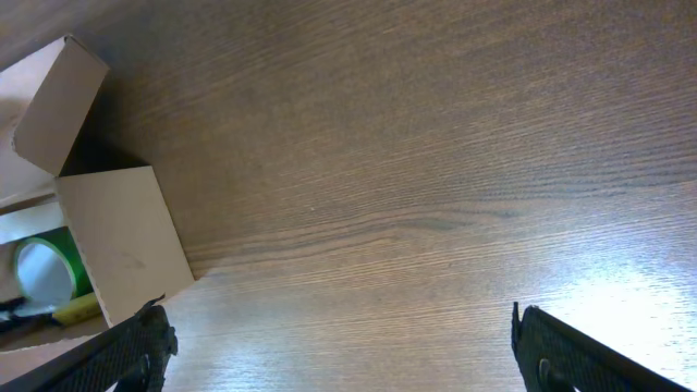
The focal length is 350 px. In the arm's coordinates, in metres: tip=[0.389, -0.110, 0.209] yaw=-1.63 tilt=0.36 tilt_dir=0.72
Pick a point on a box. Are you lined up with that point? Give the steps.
Box: at (120, 245)
Going straight down, the gripper lands at: (411, 192)
Gap right in the image ≈ -0.247 m
Gap up in the image ≈ -0.048 m
Image right, in the arm's axes = (cos(yaw), sin(yaw)) = (cos(-1.63), sin(-1.63)) = (-0.059, -0.998)
Image up, in the arm's axes = (-sin(yaw), cos(yaw)) = (0.998, -0.059)
Move = gap right × image right + gap up × image up = -0.247 × (-0.059, -0.998) + (-0.048) × (0.998, -0.059) = (-0.033, 0.249) m
Goal = tip + move = (0.389, -0.110) + (-0.033, 0.249) = (0.356, 0.139) m
Length of the move = √((-0.033)² + 0.249²) = 0.251 m
Lined up (within 0.02 m)? 0.251 ≥ 0.02, so no
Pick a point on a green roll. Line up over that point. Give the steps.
Green roll: at (45, 271)
Going straight down, the gripper lands at: (411, 192)
Gap right in the image ≈ -0.374 m
Gap up in the image ≈ -0.094 m
Image right, in the arm's axes = (cos(yaw), sin(yaw)) = (cos(-1.63), sin(-1.63)) = (-0.059, -0.998)
Image up, in the arm's axes = (-sin(yaw), cos(yaw)) = (0.998, -0.059)
Move = gap right × image right + gap up × image up = -0.374 × (-0.059, -0.998) + (-0.094) × (0.998, -0.059) = (-0.072, 0.379) m
Goal = tip + move = (0.389, -0.110) + (-0.072, 0.379) = (0.317, 0.269) m
Length of the move = √((-0.072)² + 0.379²) = 0.386 m
Lined up before the move (within 0.02 m)? 0.386 ≥ 0.02, so no
